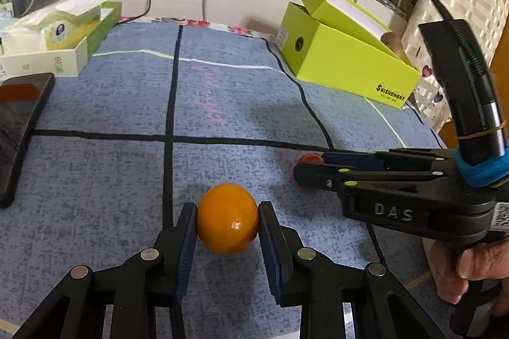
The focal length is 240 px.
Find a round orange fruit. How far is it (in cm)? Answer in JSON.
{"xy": [228, 223], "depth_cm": 10.1}
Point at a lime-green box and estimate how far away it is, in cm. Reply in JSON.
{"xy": [328, 42], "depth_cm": 29.7}
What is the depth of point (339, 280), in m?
0.060
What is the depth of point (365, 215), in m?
0.097
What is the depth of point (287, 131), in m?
0.232
